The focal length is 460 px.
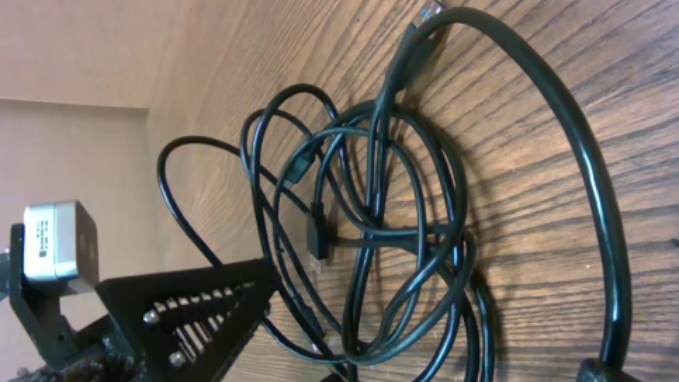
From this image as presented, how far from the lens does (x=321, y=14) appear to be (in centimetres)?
28.2

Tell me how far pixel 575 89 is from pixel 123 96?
2.815 feet

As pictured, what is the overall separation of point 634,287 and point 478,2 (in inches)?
4.52

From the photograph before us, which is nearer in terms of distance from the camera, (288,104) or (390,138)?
(390,138)

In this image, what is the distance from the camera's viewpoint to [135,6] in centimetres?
61.9

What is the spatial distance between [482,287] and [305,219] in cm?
16.0

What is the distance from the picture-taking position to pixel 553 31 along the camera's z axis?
14.8 centimetres

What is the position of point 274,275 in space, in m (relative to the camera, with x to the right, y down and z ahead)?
(-0.033, 0.044, 0.234)

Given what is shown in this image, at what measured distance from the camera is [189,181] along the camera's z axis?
2.098 feet

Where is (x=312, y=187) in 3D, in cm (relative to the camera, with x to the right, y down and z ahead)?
(-1.7, -0.2, 29.7)

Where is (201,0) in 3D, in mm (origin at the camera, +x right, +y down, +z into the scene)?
(-153, -212, 521)

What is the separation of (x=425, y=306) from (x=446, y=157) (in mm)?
72

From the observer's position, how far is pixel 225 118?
469 millimetres

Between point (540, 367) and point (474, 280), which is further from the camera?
point (474, 280)

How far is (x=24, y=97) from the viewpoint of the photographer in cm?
79.8

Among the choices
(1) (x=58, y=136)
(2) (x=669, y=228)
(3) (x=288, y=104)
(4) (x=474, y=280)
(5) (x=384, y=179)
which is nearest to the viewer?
(2) (x=669, y=228)

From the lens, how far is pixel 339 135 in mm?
241

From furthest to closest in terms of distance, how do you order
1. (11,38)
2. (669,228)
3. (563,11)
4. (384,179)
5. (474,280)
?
(11,38)
(384,179)
(474,280)
(563,11)
(669,228)

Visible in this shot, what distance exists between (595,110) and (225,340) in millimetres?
172

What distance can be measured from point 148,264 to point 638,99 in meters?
0.90

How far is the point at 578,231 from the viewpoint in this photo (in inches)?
5.64

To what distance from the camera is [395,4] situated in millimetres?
218
